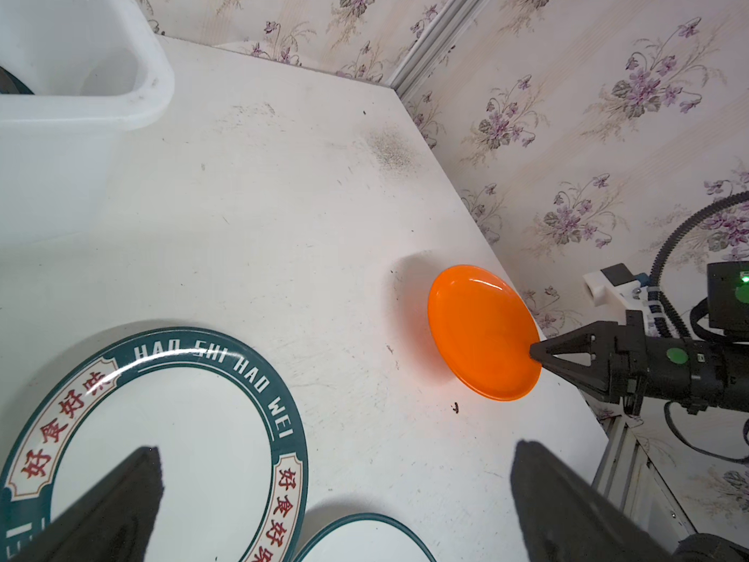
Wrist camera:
How far must I translate sideways so my jaws align with the orange plate at pixel column 481, row 321?
17.3 centimetres to the right
Checking: how far is the lettered plate at pixel column 180, row 390 from my camera right now?
26.1 centimetres
How far does the hand need to go straight ahead to be even with the orange plate at pixel column 481, row 321?
30.0 centimetres
Check whether the lettered plate at pixel column 180, row 390 lies right of the TCP.
no
